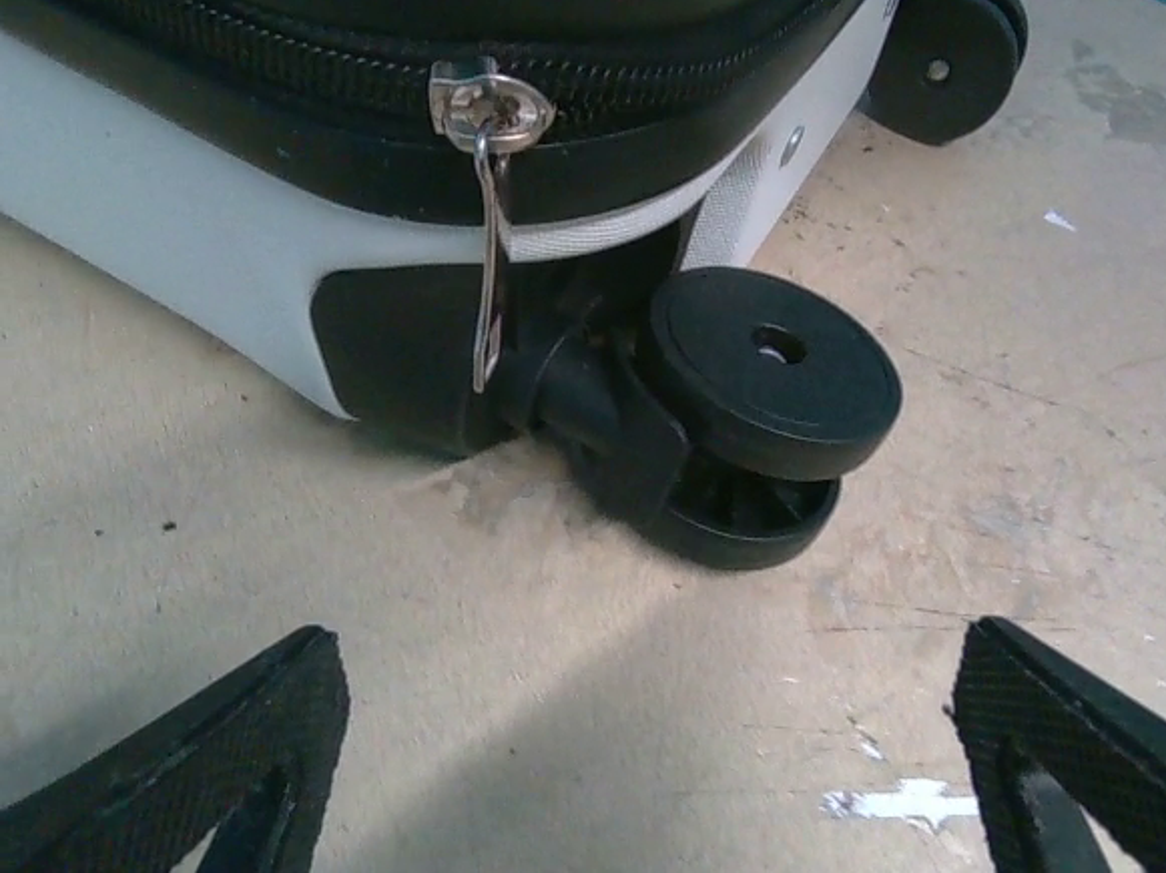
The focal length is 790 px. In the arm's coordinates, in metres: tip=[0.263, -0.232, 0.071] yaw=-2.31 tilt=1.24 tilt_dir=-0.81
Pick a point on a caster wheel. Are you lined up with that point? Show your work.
Caster wheel: pixel (771, 382)
Going straight down, the gripper lands at: (583, 809)
Error right in the picture ≈ 0.028 m
Error up in the picture ≈ 0.066 m
Picture right, in the arm's axes = (cos(yaw), sin(yaw)) = (cos(-2.31), sin(-2.31)) = (-0.674, -0.739)
Picture up, in the arm's axes = (-sin(yaw), cos(yaw)) = (0.739, -0.674)
Move = error right × picture right + error up × picture up = 0.028 × (-0.674, -0.739) + 0.066 × (0.739, -0.674) = (0.030, -0.065) m
New position = tip + move = (0.263, -0.232) + (0.030, -0.065) = (0.293, -0.297) m
Length of the move = √(0.030² + (-0.065)²) = 0.072 m
Lined up (within 0.02 m)? 0.072 ≥ 0.02, so no
